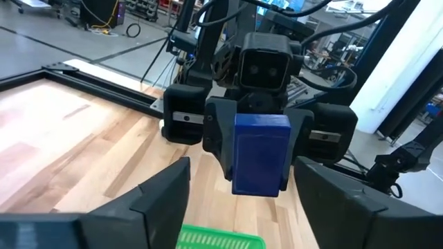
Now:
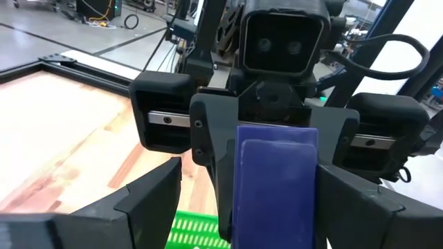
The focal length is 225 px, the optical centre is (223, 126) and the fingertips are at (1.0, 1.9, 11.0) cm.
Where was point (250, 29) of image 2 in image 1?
[245, 59]
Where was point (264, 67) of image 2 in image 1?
[254, 84]
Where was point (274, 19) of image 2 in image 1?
[259, 54]
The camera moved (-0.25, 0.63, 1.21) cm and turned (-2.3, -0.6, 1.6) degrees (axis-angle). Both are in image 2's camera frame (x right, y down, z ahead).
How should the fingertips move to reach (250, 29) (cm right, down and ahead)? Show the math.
In image 1: (245, 59)
Lens distortion: small
With the camera's turn undone = (245, 59) rotated by (2.3, 0.6, -1.6) degrees = (246, 48)
Disparity in y = 48 − 29 = 19 px
Pixels from centre = 48 − 126 = -78 px
Depth = (focal length × move down − pixels from centre × move ahead) / disparity = (225 × 0.63 − (-78) × 1.21) / 19 = (141.75 − (-94.38)) / 19 = 236.13 / 19 = 12.4 cm
Right of the camera = (x − centre x) × depth / focal length = (250 − 223) × 12.4 / 225 = 1.5 cm
Down from the camera = (y − centre y) × depth / focal length = (29 − 126) × 12.4 / 225 = -5.3 cm
From the fingertips = (right, down, depth) − fingertips = (1.5, -5.3, 12.4) − (1.0, 1.9, 11.0) = (0.5, -7.2, 1.4) cm
Between the fingers? no
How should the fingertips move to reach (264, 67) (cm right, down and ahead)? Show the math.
In image 1: (254, 84)
Lens distortion: small
With the camera's turn undone = (254, 84) rotated by (2.3, 0.6, -1.6) degrees = (255, 74)
Disparity in x = 255 − 264 = -9 px, too small to triangulate
Estimated depth ≈ 14.5 cm
Right of the camera = (x − centre x) × depth / focal length = (264 − 223) × 14.5 / 225 = 2.6 cm
Down from the camera = (y − centre y) × depth / focal length = (67 − 126) × 14.5 / 225 = -3.8 cm
From the fingertips = (right, down, depth) − fingertips = (2.6, -3.8, 14.5) − (1.0, 1.9, 11.0) = (1.6, -5.7, 3.5) cm
Between the fingers? no
